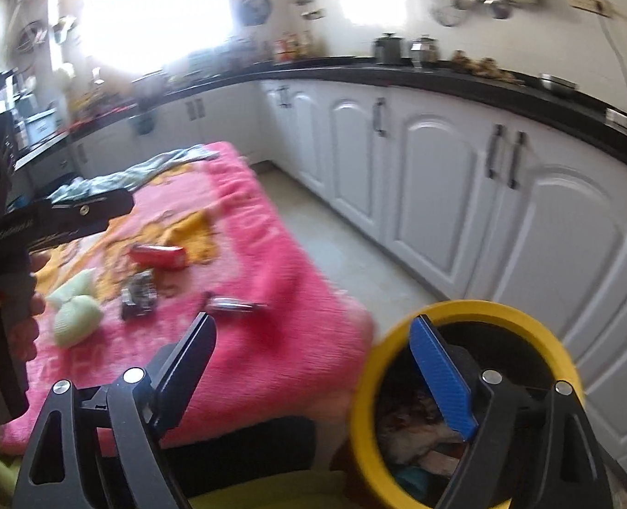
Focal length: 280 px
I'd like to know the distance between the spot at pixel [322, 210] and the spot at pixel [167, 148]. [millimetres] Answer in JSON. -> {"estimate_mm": 1064}
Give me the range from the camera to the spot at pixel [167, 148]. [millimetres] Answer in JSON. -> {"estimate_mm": 1520}
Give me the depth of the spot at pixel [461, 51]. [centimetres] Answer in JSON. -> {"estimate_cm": 75.5}
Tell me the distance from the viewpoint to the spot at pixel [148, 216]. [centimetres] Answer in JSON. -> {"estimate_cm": 46.2}
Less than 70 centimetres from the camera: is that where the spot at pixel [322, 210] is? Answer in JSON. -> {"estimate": false}
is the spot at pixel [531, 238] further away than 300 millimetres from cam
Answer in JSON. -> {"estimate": true}
